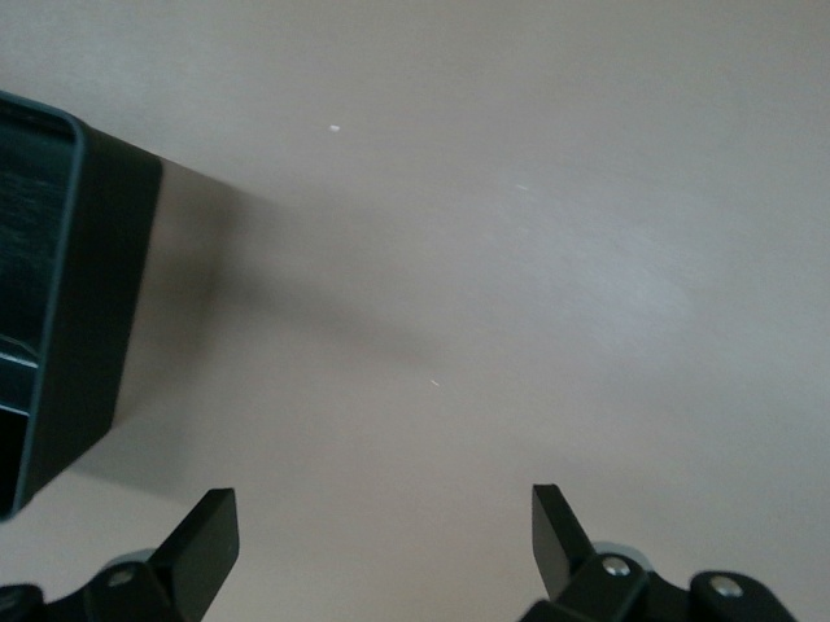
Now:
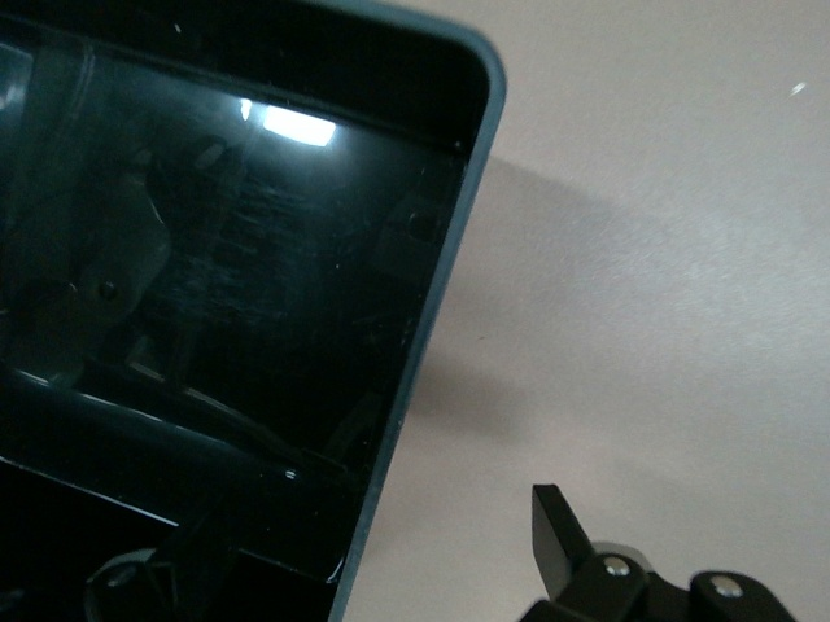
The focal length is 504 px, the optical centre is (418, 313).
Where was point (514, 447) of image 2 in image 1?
[204, 337]
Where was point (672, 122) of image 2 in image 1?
[271, 144]
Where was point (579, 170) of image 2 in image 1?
[223, 170]
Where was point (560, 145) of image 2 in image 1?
[212, 156]
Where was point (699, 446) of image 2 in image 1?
[308, 331]
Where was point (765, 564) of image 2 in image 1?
[352, 400]
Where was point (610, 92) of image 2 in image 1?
[236, 126]
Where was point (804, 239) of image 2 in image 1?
[347, 209]
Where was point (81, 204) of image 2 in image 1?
out of view
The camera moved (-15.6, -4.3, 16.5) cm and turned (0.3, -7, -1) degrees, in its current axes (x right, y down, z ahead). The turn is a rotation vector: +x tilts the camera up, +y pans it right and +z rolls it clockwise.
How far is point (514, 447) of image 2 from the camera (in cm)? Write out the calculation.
Match in image 1: (204, 337)
Lens distortion: small
Corrected for the turn = (204, 337) rotated by (-0.3, 7, 1) degrees = (273, 336)
Parallax in x = 273 - 514 = -241 px
Pixels from centre = 273 - 418 = -145 px
Depth = (focal length * move right - pixels from centre * move ahead) / parallax = (504 * (-15.6) - (-145) * 16.5) / (-241) = (-7862.4 - (-2392.5)) / (-241) = -5469.9 / (-241) = 22.7 cm
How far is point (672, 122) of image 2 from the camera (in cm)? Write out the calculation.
Match in image 1: (271, 144)
Lens distortion: small
Corrected for the turn = (271, 144) rotated by (-0.3, 7, 1) degrees = (339, 150)
Parallax in x = 339 - 672 = -333 px
Pixels from centre = 339 - 418 = -79 px
Depth = (focal length * move right - pixels from centre * move ahead) / parallax = (504 * (-15.6) - (-79) * 16.5) / (-333) = (-7862.4 - (-1303.5)) / (-333) = -6558.9 / (-333) = 19.7 cm
